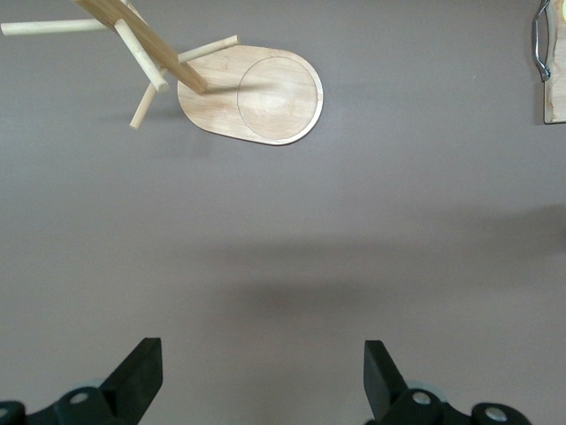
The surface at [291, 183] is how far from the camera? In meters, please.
~0.533 m
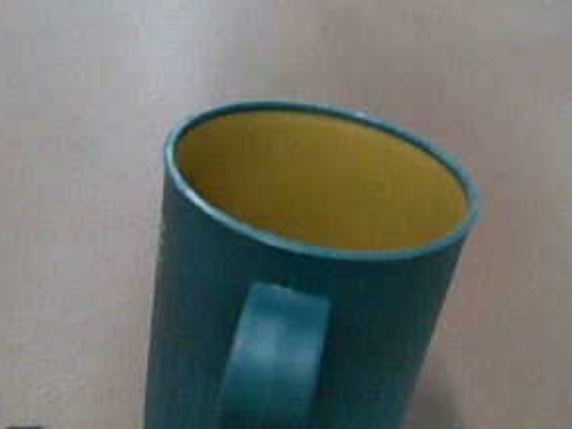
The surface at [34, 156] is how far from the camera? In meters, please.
~0.368 m
